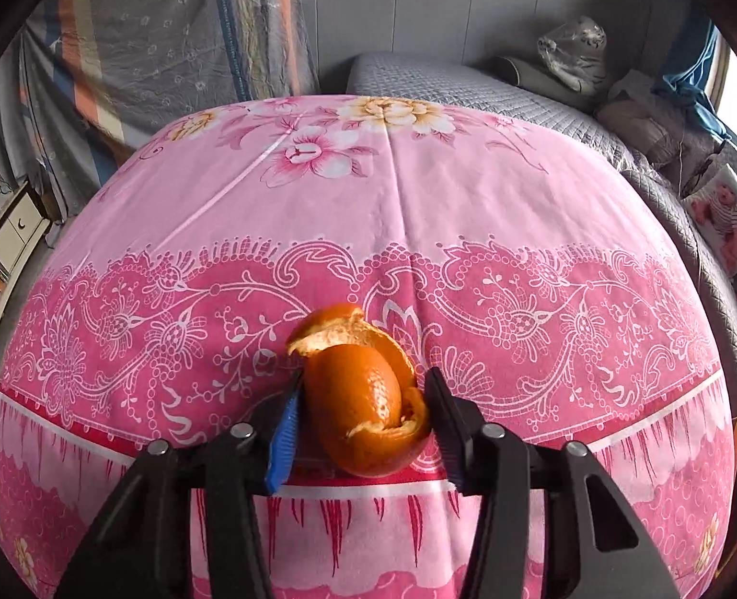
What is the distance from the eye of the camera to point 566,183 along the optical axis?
224 mm

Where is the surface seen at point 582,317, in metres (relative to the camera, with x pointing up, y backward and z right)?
(-0.011, -0.146, 0.132)

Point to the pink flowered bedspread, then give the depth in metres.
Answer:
(417, 203), 0.193 metres

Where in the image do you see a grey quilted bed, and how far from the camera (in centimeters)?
(465, 88), 81.3 centimeters

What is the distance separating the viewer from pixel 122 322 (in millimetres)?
133

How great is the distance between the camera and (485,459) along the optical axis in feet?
0.228

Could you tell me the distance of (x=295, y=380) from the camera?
0.105 meters

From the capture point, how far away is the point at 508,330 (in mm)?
141

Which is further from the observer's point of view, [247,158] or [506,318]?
[247,158]

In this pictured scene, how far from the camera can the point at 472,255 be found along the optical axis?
16.8 centimetres

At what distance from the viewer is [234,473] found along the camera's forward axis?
5.8 cm

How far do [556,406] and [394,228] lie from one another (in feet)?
0.451

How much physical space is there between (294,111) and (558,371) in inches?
13.79

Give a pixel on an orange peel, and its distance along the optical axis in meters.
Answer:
[357,400], 0.091 meters

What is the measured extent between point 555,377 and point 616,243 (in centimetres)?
15.4

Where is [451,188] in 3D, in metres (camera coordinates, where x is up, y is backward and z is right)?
(0.083, -0.205, 0.063)

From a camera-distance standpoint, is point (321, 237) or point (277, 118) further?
point (277, 118)

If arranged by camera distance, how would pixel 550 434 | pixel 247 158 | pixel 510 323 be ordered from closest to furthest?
pixel 550 434
pixel 510 323
pixel 247 158

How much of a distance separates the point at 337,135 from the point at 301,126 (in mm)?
47

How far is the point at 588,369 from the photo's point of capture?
0.128m
